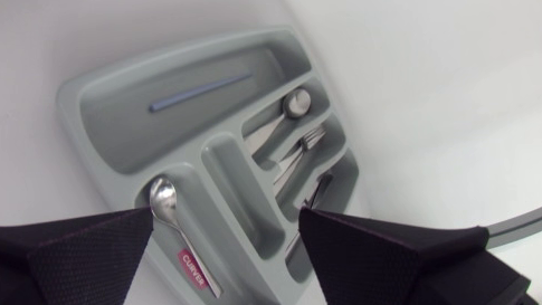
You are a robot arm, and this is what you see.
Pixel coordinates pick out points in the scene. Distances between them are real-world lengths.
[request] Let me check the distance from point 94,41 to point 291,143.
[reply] Roughly 264 millimeters.
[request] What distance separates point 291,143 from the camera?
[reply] The depth is 339 millimeters.
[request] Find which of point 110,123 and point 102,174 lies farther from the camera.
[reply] That's point 110,123.
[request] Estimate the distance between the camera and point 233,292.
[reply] 228 millimeters or so.
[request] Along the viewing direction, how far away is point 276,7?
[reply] Around 515 millimeters.
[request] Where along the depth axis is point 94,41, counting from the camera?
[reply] Close to 177 millimeters.
